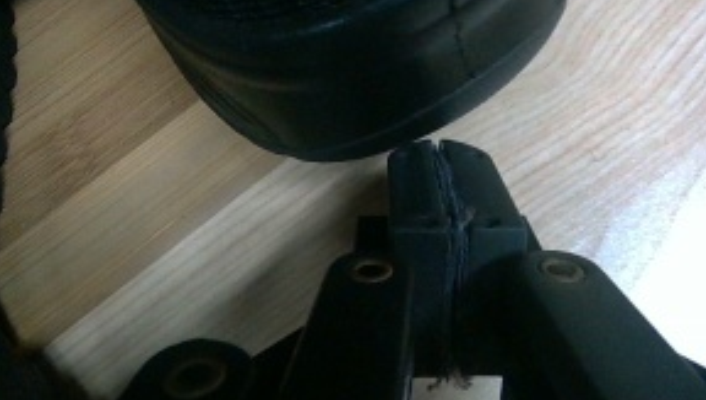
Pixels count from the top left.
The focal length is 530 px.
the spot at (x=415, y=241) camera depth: 3 inches
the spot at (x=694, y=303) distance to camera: 4 inches
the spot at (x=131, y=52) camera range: 5 inches
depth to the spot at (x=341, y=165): 5 inches
